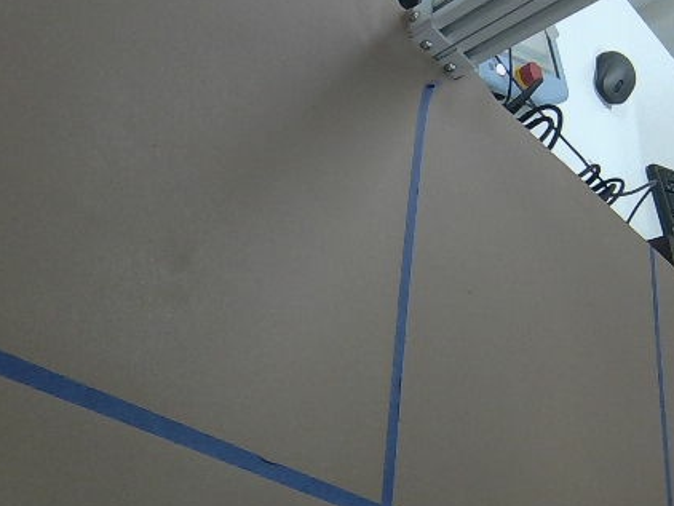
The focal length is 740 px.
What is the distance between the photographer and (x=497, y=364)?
57.9 cm

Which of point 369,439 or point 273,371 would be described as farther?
point 369,439

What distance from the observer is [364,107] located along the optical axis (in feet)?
1.794

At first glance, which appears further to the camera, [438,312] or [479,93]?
[479,93]

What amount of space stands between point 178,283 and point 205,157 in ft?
0.266

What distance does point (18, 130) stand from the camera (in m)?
0.341

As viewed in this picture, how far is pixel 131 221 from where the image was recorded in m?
0.373

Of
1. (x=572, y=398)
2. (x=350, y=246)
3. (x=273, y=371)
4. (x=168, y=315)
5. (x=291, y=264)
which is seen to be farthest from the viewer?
(x=572, y=398)

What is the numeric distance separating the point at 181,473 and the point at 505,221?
39.1cm

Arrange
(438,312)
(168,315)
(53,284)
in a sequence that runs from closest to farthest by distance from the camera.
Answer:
(53,284) → (168,315) → (438,312)

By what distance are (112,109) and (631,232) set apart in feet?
2.090

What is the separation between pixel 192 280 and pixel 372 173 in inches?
7.45

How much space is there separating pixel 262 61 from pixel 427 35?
18.0 cm

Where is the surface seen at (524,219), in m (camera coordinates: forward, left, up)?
(0.676, -0.166, 0.030)

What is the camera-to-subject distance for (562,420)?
24.66 inches

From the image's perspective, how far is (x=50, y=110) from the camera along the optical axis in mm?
357

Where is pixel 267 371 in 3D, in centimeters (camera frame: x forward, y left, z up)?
(41.1, 3.9, -6.6)

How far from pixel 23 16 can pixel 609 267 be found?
2.010 ft

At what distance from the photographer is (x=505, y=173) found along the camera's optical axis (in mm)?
673

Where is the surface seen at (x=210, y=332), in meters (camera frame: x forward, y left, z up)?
(0.390, 0.067, -0.042)

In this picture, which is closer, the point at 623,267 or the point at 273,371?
the point at 273,371

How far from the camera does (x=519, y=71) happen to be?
91.0 cm

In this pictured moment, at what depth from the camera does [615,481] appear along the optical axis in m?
0.660
